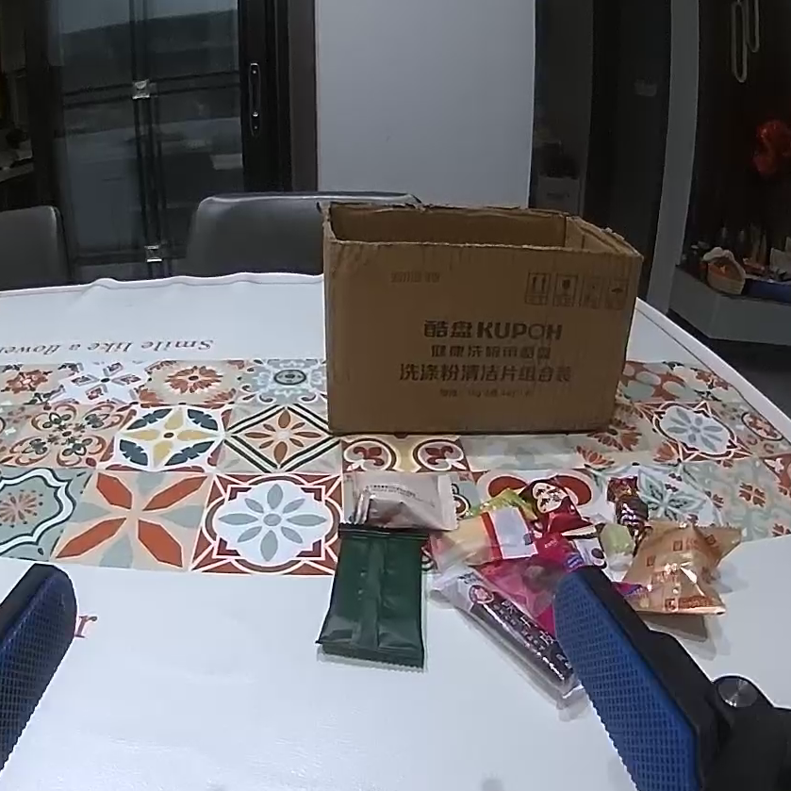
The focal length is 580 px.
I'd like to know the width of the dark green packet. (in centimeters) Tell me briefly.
4.8 cm wide.
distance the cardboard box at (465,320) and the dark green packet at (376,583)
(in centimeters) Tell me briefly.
I get 19.1 cm.
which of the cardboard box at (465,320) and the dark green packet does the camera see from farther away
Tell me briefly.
It's the cardboard box.
